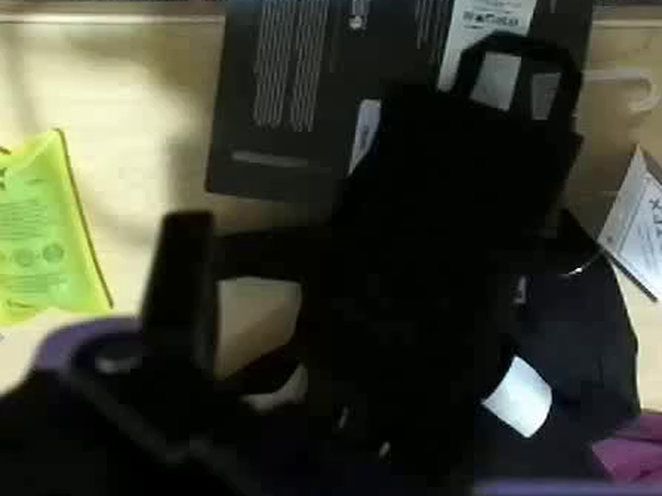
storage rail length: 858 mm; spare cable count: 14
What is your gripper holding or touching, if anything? Possibly a black item; it's too dark to tell
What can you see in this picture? A dark, blurry gripper is over a pale wooden-looking surface with black items, a dark printed package, a yellow packet and a white tag or card with writing.
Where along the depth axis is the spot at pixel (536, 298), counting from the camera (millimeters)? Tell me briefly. It's about 479 mm away.
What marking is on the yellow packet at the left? Small printed text and round symbols
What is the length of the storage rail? The storage rail is 858 mm long.
